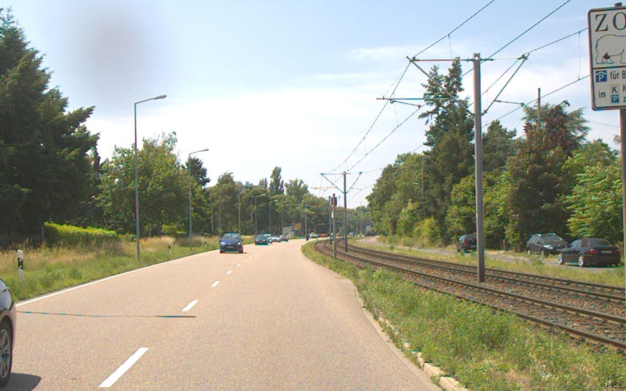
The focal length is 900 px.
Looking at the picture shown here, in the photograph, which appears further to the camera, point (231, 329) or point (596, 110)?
point (231, 329)

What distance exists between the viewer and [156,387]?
9.19 meters

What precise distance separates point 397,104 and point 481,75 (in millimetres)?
3058

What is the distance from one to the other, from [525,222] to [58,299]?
49300 mm

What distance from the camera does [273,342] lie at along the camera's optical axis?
13047 millimetres

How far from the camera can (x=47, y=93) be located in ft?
216

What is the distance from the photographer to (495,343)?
1114cm

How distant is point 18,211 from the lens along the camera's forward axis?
5349 centimetres

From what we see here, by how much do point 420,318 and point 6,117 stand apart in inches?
1914

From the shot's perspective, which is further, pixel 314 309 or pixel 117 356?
pixel 314 309

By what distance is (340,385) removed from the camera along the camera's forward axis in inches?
371

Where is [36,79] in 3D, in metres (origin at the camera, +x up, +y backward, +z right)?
(7.17, -58.15, -17.95)

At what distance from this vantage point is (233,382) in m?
9.52

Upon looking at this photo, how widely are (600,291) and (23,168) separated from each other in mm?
42918

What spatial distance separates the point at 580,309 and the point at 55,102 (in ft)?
154

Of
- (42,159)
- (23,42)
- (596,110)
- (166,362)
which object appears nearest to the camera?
(596,110)

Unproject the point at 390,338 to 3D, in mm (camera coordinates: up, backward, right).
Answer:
(-2057, -13661, 1173)

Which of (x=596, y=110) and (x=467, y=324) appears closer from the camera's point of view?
(x=596, y=110)

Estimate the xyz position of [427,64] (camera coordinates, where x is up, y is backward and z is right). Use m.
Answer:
(4.18, -30.65, 3.81)

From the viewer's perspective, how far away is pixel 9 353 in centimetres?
973

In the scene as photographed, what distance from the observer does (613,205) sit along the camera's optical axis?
46.0m

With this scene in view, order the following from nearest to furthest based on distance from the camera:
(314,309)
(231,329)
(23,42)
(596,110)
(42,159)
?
(596,110) → (231,329) → (314,309) → (42,159) → (23,42)

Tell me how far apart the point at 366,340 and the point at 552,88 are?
18.7 ft
